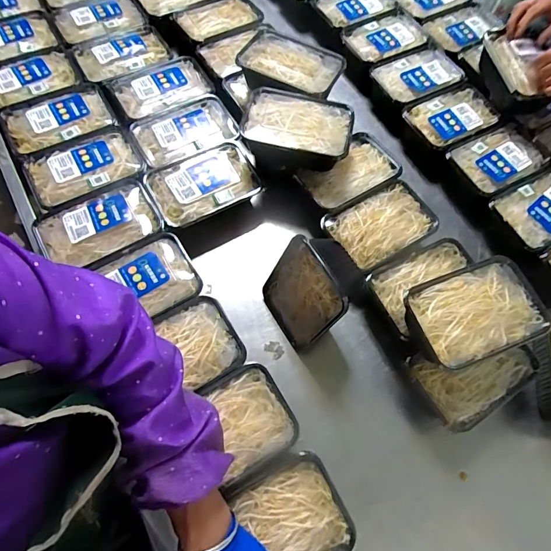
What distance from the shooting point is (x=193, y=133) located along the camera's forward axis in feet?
2.229

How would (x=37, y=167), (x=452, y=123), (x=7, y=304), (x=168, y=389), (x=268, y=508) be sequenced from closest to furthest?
(x=7, y=304)
(x=168, y=389)
(x=268, y=508)
(x=37, y=167)
(x=452, y=123)

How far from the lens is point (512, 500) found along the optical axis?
0.538 m

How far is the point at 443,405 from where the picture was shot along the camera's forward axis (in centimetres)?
53.7

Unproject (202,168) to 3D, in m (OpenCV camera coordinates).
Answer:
(-0.125, -0.182, 0.645)

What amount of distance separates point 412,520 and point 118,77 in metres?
0.891

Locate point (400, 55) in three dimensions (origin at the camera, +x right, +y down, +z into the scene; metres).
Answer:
(0.264, -0.463, 0.791)

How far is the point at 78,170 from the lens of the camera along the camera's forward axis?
0.637m

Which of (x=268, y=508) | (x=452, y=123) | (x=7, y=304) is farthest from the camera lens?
(x=452, y=123)

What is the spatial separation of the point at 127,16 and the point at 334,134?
0.540 m

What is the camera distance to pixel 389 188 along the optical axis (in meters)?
0.656

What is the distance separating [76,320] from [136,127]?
518mm

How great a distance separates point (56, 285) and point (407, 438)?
528 millimetres

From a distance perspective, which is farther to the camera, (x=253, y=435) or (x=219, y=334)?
(x=219, y=334)

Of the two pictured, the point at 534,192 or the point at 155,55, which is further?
the point at 155,55

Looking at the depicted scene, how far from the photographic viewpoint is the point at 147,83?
0.706 metres

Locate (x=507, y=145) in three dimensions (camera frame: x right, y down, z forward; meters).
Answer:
(0.435, -0.245, 0.706)

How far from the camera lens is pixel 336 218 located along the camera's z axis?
635mm

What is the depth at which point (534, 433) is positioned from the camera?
58.0cm

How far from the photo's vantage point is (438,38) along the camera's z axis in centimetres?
81.6

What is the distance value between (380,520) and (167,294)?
446 mm

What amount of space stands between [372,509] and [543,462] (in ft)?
0.859

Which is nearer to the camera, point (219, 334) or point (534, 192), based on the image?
point (219, 334)
